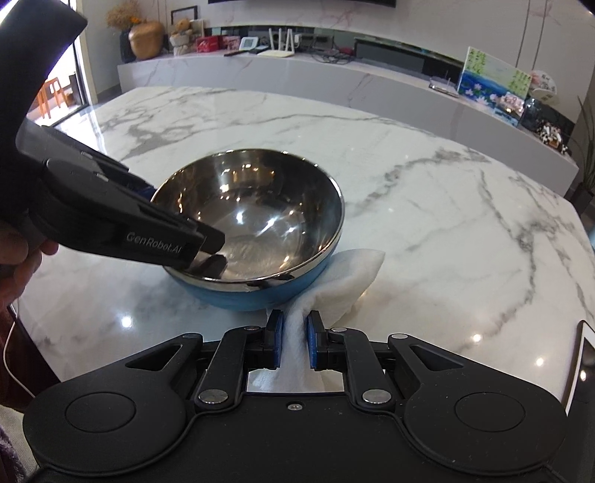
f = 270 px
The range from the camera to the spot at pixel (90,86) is 1709 mm.
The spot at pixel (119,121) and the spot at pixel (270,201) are 491 mm apart.
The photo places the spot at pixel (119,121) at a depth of 455 mm.
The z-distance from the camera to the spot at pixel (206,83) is 1534 mm.
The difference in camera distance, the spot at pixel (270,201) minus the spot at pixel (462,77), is -870 mm.
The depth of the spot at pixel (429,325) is 197 mm.
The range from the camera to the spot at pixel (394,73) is 1222 mm.
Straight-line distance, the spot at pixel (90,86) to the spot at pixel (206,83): 1387 mm.
